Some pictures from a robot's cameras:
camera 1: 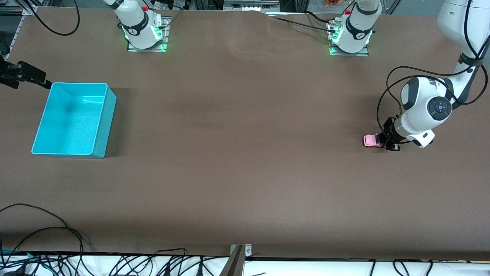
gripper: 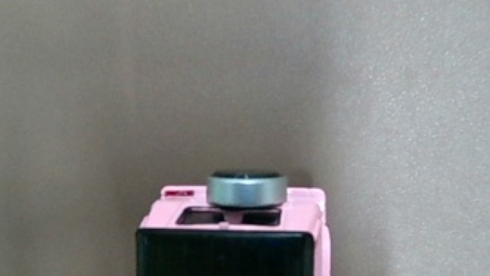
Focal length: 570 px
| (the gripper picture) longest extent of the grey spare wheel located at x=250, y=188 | 1.9 centimetres. |
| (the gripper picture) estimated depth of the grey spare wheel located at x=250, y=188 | 13.6 centimetres. |
